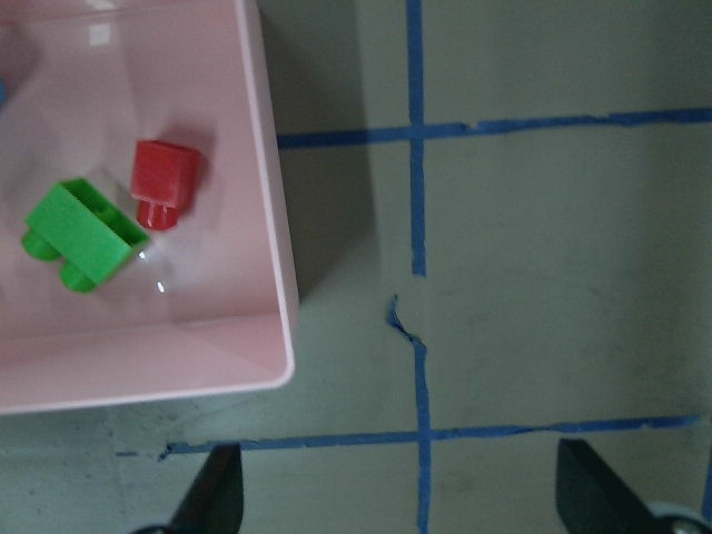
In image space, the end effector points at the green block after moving up.
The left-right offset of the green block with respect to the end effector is 20cm left.
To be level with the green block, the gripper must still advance 18cm.
